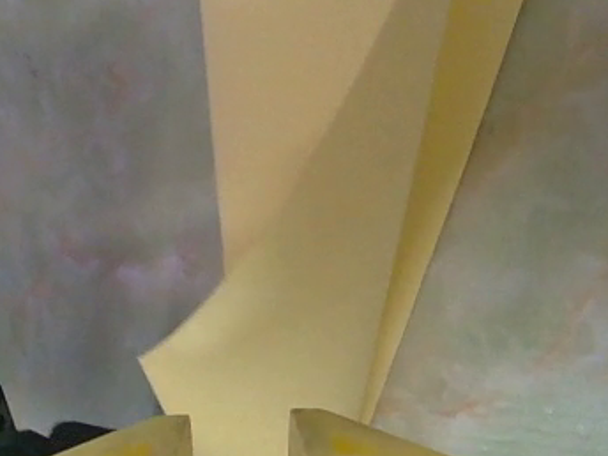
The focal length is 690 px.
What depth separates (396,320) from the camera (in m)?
0.15

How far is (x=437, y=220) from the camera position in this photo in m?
0.14

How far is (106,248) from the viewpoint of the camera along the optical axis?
216 mm

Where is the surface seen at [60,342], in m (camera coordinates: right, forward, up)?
(-0.088, 0.245, -0.041)

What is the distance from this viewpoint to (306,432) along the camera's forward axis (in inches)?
3.35

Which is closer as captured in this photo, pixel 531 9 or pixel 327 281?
pixel 531 9

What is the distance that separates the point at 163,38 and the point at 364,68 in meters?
0.07

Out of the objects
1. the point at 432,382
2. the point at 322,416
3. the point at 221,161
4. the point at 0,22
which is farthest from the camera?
the point at 0,22

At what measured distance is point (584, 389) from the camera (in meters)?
0.13

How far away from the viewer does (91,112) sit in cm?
21.1

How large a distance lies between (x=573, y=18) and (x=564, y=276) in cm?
4.4

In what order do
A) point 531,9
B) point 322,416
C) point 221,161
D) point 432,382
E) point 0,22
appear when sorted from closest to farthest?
point 322,416 → point 531,9 → point 432,382 → point 221,161 → point 0,22

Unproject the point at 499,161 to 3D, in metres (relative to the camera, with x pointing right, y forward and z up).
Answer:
(0.035, 0.130, 0.012)

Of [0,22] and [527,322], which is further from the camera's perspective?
[0,22]

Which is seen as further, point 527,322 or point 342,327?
point 342,327

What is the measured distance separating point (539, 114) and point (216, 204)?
8.7cm

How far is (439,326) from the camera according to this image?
144 millimetres

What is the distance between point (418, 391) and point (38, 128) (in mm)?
161

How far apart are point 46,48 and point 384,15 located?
0.14m

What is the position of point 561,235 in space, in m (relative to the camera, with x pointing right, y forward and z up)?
(0.044, 0.125, -0.001)

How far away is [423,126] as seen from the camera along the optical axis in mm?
137

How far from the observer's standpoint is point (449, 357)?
0.470 feet
